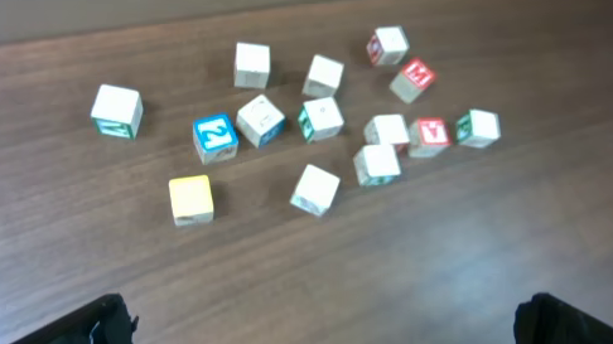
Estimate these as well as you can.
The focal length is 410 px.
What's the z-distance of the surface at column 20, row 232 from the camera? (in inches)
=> Approx. 12.3 inches
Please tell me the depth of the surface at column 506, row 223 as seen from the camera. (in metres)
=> Approx. 0.410 metres
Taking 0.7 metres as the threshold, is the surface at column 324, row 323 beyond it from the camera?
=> Nope
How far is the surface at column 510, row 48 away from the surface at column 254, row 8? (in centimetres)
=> Approx. 32.7 centimetres
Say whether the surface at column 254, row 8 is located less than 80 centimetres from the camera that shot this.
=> Yep
